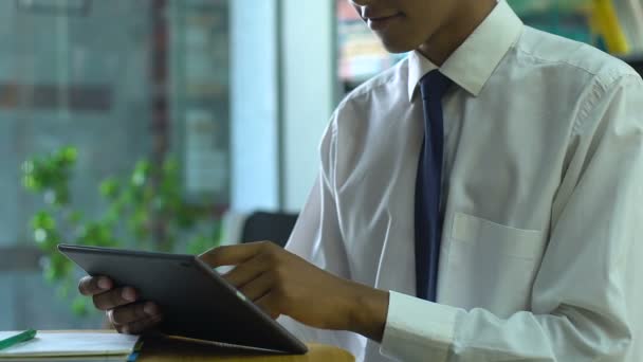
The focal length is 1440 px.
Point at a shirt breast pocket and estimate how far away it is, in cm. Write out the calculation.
Pixel: (490, 266)
Edges: (442, 269), (539, 261)
Size in pixels = √((539 - 442)² + (269 - 261)²) = 97 px
Real size ≈ 11.7 cm
Distance = focal length · real size / size in pixels = 1440 · 11.7 / 97 = 173.7 cm
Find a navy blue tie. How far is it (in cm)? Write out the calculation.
Pixel: (430, 186)
Edges: (424, 299), (435, 70)
Size in pixels = √((435 - 424)² + (299 - 70)²) = 229 px
Real size ≈ 28.2 cm
Distance = focal length · real size / size in pixels = 1440 · 28.2 / 229 = 177.3 cm
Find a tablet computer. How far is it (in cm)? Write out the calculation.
Pixel: (187, 297)
Edges: (60, 245), (306, 350)
Size in pixels = √((306 - 60)² + (350 - 245)²) = 267 px
Real size ≈ 27.5 cm
Distance = focal length · real size / size in pixels = 1440 · 27.5 / 267 = 148.3 cm
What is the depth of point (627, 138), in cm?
162.6
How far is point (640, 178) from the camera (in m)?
1.607
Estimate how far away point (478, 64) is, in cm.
179.4
